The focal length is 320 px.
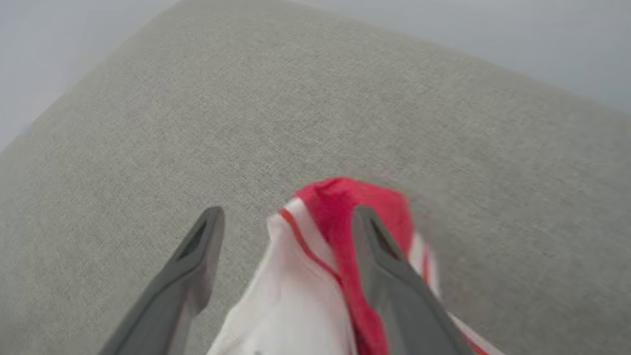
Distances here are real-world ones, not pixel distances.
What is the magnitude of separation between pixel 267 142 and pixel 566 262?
0.19m

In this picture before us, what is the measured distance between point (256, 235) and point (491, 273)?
133 mm

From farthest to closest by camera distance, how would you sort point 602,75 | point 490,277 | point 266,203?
point 602,75, point 266,203, point 490,277

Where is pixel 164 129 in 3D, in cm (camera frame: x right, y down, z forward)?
(-13.9, -4.3, 28.0)

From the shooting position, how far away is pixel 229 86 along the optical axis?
0.963ft

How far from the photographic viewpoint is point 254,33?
0.34 metres

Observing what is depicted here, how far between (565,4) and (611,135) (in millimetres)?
136

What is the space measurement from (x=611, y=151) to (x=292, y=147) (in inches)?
7.79

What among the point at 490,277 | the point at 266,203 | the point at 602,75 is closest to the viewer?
the point at 490,277

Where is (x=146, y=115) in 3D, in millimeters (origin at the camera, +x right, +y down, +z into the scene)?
(-167, -61, 299)

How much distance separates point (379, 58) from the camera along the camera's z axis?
280mm

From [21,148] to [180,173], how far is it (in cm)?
26.0

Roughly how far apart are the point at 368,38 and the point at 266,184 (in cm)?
17.4

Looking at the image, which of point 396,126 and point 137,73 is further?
point 137,73

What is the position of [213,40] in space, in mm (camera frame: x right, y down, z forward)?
(-116, -156, 346)

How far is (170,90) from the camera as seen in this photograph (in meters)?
0.31

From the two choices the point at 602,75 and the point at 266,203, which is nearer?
the point at 266,203

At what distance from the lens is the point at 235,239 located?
0.21 m

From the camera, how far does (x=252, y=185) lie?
0.23m

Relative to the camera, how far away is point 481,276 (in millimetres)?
177

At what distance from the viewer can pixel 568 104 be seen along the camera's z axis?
0.23 metres

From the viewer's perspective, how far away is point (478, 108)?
23.7 centimetres

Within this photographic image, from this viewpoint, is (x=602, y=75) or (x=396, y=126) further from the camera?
(x=602, y=75)
